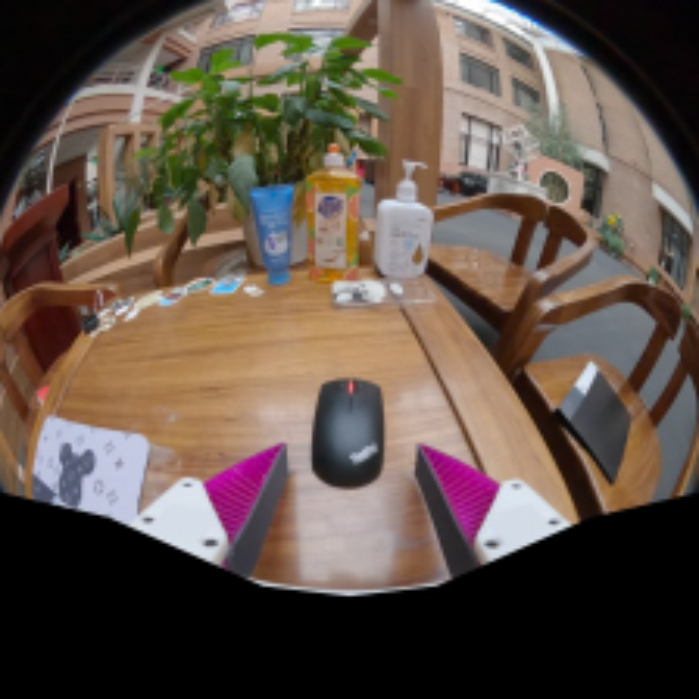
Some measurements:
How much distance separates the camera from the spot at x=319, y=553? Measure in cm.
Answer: 14.4
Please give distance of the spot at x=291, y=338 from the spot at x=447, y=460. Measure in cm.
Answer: 23.4
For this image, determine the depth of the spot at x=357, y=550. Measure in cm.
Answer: 14.7
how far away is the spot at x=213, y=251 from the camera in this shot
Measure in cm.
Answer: 127.2
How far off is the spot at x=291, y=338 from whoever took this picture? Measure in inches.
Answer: 12.6
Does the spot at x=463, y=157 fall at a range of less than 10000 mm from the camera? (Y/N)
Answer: Y.
